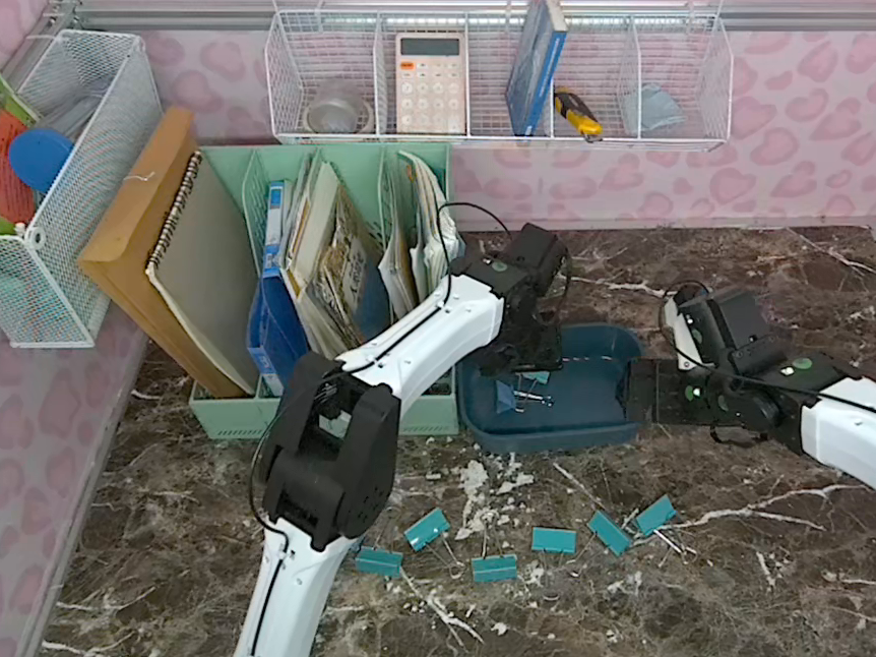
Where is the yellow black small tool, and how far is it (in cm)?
(573, 109), 96.4 cm
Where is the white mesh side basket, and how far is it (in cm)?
(49, 286), 74.6 cm
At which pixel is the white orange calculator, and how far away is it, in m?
(432, 96), 0.958 m
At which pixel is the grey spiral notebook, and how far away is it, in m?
(206, 236), 0.874 m
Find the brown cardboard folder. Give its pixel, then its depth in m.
(118, 258), 0.750 m
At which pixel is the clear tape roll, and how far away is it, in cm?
(330, 114), 97.8 cm
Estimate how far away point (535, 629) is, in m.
0.84
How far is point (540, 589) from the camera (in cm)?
86.8
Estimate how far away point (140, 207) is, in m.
0.79
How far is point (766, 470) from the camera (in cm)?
96.2
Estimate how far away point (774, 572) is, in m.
0.88
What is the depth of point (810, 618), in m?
0.85
